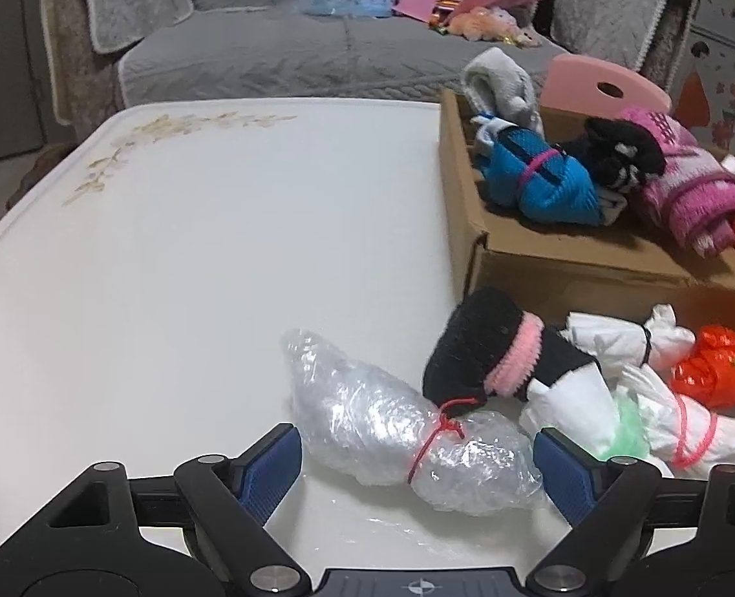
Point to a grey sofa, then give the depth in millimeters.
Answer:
[326, 28], 1102 millimeters

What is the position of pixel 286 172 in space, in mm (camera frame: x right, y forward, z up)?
(-61, 349, 94)

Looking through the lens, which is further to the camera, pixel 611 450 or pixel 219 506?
pixel 611 450

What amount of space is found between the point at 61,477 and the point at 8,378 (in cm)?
7.5

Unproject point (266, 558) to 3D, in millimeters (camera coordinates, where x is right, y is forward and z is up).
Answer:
(-16, 65, -39)

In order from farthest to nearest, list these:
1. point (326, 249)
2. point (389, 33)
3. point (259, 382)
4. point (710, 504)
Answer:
1. point (389, 33)
2. point (326, 249)
3. point (259, 382)
4. point (710, 504)

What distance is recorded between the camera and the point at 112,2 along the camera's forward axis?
901mm

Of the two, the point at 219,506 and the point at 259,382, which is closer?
the point at 219,506

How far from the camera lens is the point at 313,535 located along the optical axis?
0.508 feet

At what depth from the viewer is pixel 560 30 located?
120.8 cm

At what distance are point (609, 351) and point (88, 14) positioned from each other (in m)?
1.247

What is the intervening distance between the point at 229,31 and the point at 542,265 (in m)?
1.225

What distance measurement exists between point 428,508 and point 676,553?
118 millimetres

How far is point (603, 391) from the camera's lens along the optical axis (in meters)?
0.158

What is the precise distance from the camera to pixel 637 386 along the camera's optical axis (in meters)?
0.173

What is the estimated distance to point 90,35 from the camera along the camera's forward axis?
897 mm

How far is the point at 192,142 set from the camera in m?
0.393

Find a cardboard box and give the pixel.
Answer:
[629, 267]

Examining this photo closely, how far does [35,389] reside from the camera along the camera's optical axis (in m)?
0.195
